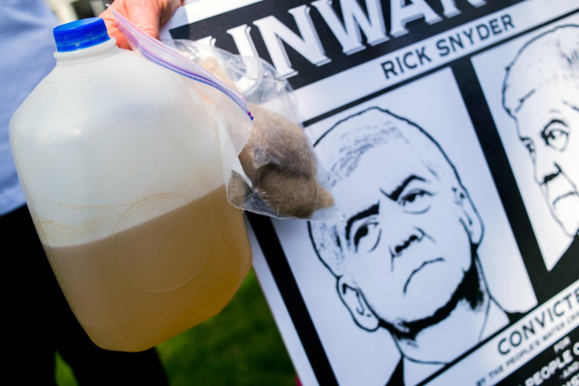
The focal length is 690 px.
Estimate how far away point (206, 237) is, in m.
0.55
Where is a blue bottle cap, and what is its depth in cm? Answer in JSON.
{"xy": [80, 34], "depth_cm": 49.9}
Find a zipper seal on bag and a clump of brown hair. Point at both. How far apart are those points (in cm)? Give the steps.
Zipper seal on bag: pixel (173, 59), depth ≈ 52.1 cm
Clump of brown hair: pixel (278, 161), depth ≈ 55.9 cm
Gap in the image plane ≈ 10.8 cm
Depth gap = 55.9 - 52.1 = 3.8 cm
Straight-line distance = √(gap in the image plane² + depth gap²) = √(10.8² + 3.8²) = 11.4 cm
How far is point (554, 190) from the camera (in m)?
0.73
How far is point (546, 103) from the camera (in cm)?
73.8
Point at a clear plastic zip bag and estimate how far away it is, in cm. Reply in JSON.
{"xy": [247, 142], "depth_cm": 53.4}
